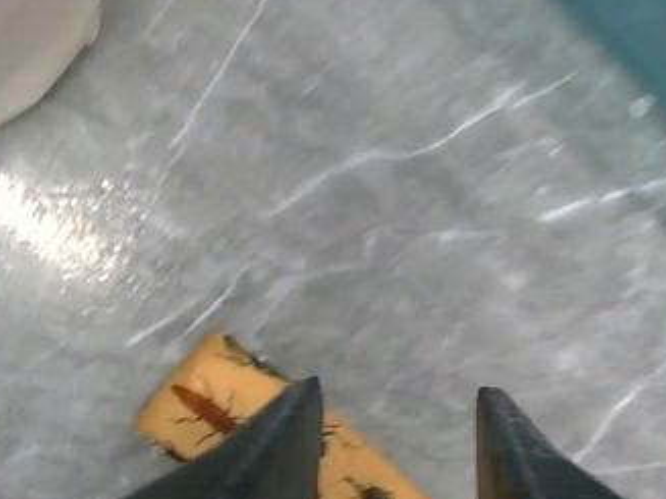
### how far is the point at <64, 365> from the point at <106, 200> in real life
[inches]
1.9

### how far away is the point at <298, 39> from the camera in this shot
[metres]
0.261

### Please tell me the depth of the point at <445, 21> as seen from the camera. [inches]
11.0

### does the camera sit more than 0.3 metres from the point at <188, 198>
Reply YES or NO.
NO

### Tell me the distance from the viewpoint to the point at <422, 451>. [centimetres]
26.5

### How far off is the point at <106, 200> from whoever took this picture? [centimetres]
23.7

